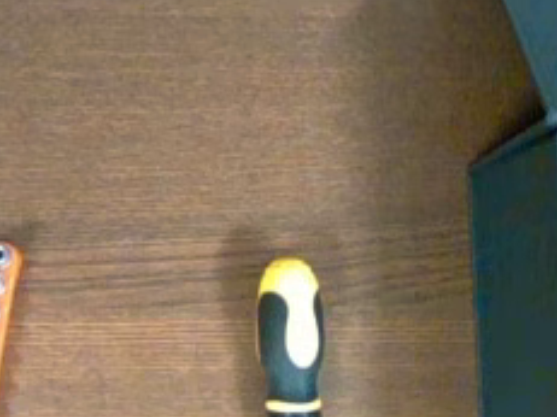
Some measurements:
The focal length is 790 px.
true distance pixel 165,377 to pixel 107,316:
3.9 cm
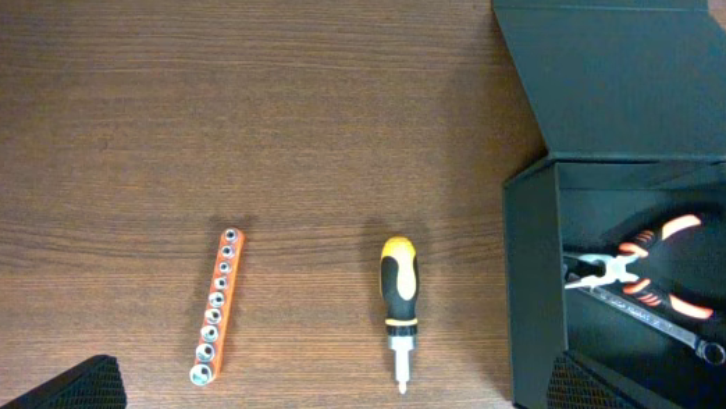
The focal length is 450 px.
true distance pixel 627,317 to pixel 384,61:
29.9 cm
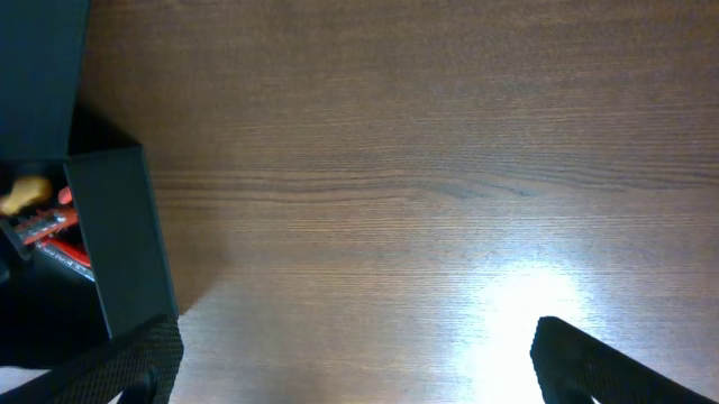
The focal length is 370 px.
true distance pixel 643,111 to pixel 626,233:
10.4 cm
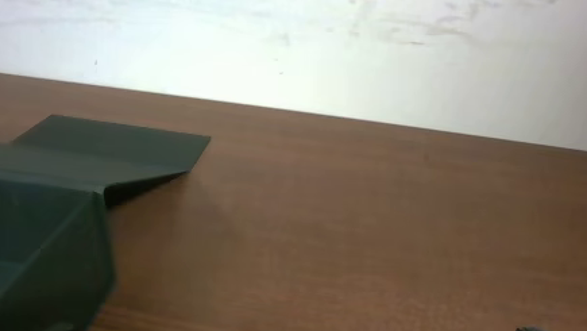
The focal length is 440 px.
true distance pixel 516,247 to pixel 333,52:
33.3 cm
